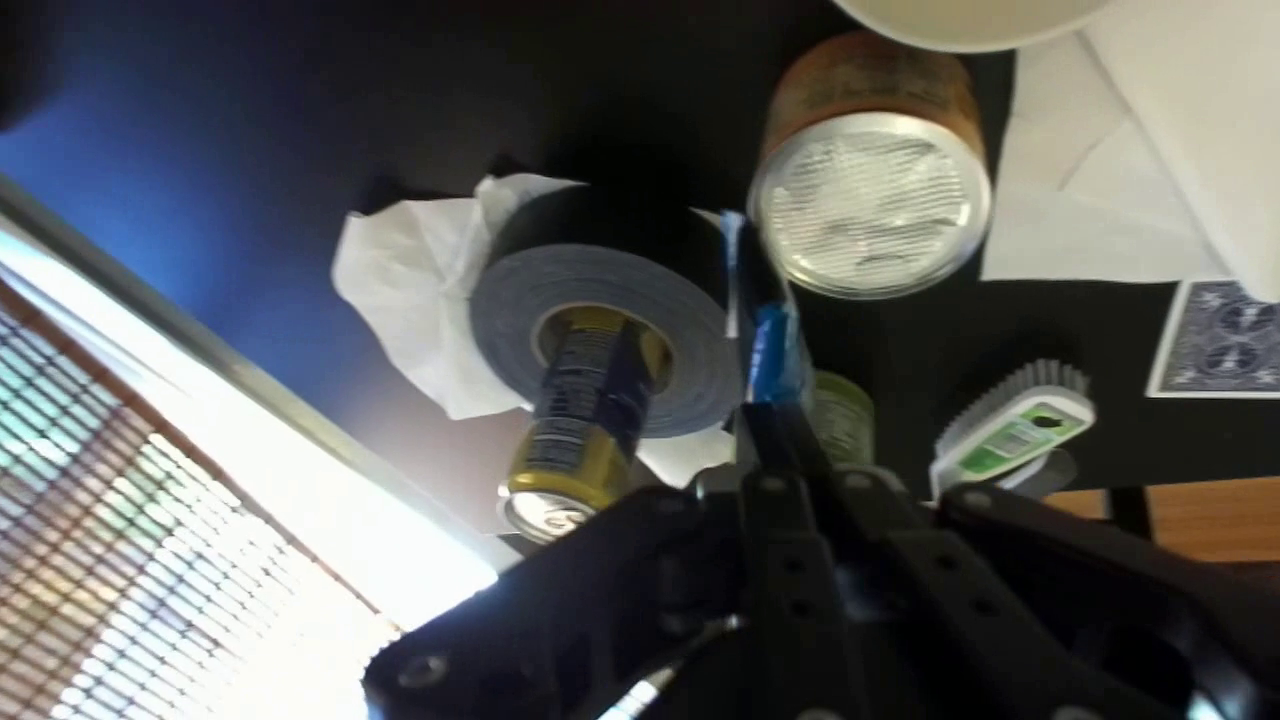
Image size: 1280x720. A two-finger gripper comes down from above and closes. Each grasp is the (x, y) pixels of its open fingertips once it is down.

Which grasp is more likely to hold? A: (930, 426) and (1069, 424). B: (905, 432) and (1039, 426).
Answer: A

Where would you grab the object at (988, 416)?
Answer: [[934, 417], [1097, 409]]

